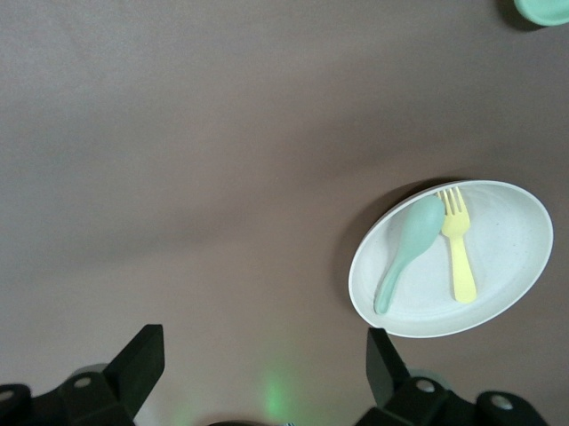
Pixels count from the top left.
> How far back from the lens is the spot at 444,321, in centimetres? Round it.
~40 cm
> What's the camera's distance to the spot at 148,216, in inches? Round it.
~12 in
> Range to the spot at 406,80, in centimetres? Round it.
~26 cm
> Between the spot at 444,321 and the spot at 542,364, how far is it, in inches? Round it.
~8 in
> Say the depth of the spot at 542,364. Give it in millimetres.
~479 mm
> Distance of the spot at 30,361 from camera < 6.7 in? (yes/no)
No
